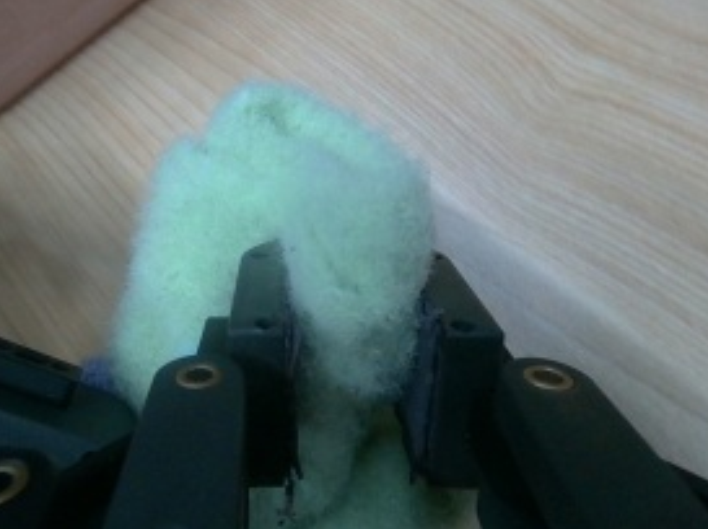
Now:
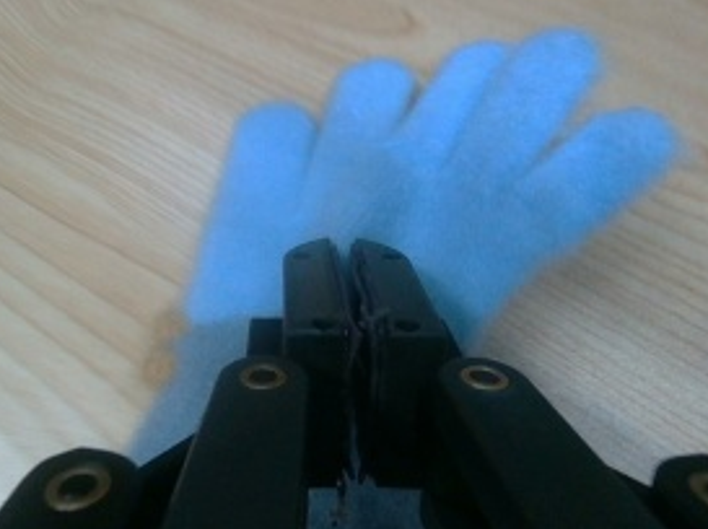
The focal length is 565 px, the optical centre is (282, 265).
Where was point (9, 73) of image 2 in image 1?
[489, 161]
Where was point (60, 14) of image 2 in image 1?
[538, 98]
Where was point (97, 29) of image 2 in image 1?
[585, 119]
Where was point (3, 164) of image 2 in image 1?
[499, 262]
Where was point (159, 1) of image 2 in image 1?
[657, 91]
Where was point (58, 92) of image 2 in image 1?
[550, 187]
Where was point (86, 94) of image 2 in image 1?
[585, 193]
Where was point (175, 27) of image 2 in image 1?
[683, 123]
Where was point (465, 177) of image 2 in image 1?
out of view
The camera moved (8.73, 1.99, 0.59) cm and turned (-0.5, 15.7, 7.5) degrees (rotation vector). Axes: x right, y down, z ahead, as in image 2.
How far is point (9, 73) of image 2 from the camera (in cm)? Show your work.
In image 1: (489, 161)
Lens distortion: small
With the camera's turn undone = (489, 161) rotated by (0.5, -15.7, -7.5) degrees = (312, 147)
Parallax in x = 312 - 9 = 303 px
Pixels from centre = 312 - 282 = 30 px
Depth = (focal length * move right - pixels from centre * move ahead) / parallax = (565 * 8.73 - 30 * 0.59) / 303 = (4932.45 - 17.7) / 303 = 4914.75 / 303 = 16.2 cm
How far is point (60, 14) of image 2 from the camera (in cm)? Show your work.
In image 1: (538, 98)
Lens distortion: small
With the camera's turn undone = (538, 98) rotated by (0.5, -15.7, -7.5) degrees = (347, 85)
Parallax in x = 347 - 60 = 287 px
Pixels from centre = 347 - 282 = 65 px
Depth = (focal length * move right - pixels from centre * move ahead) / parallax = (565 * 8.73 - 65 * 0.59) / 287 = (4932.45 - 38.35) / 287 = 4894.1 / 287 = 17.1 cm
